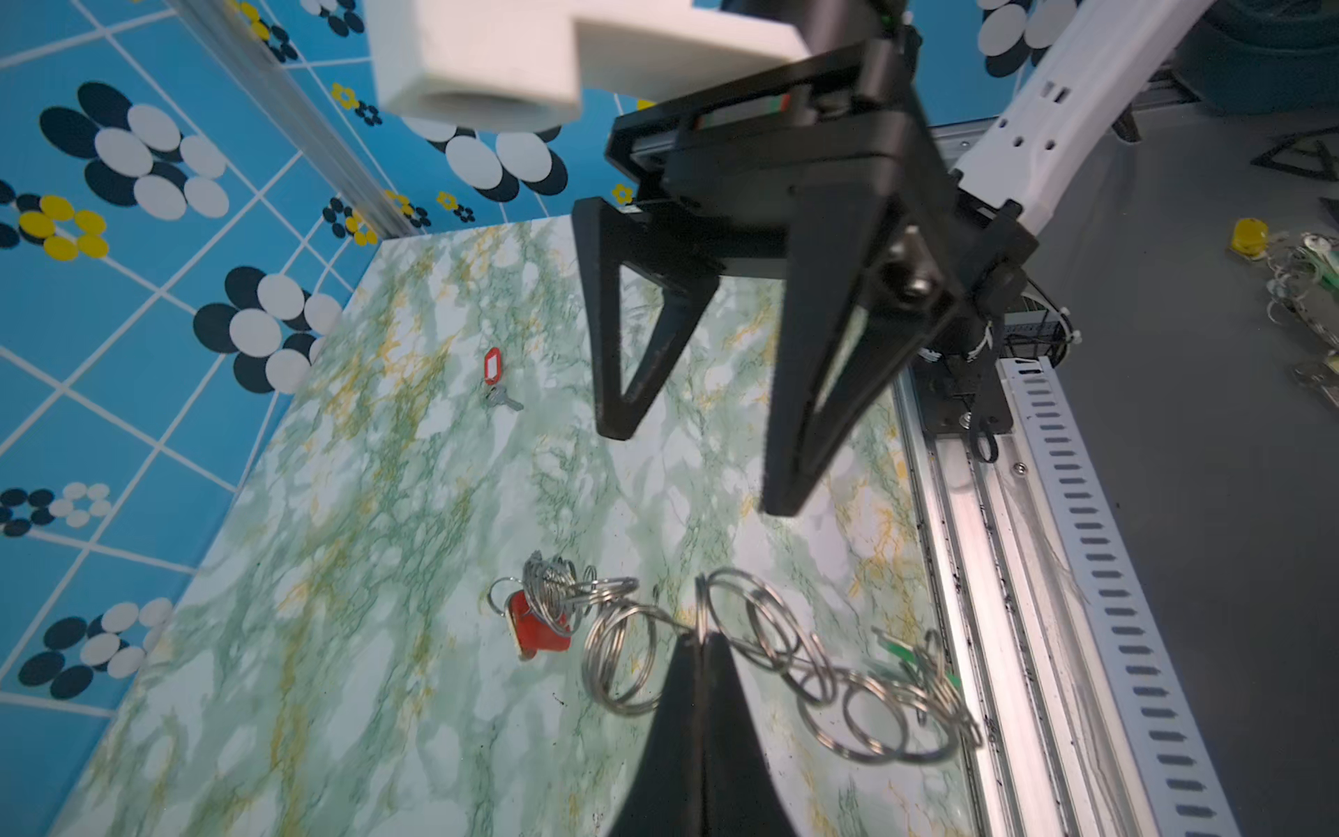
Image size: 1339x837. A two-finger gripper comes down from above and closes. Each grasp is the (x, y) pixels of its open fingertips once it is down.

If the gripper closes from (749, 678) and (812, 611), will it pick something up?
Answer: Yes

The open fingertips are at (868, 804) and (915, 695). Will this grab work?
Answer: No

